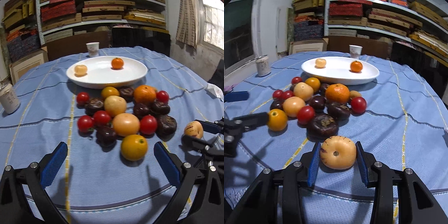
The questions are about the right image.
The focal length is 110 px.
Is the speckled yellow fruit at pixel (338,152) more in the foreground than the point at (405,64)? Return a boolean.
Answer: true
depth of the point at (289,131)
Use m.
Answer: 0.158
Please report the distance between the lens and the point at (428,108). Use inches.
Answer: 8.6
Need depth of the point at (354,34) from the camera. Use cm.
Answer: 114.9
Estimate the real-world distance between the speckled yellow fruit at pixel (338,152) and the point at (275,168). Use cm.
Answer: 8.8
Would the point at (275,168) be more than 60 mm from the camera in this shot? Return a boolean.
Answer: true
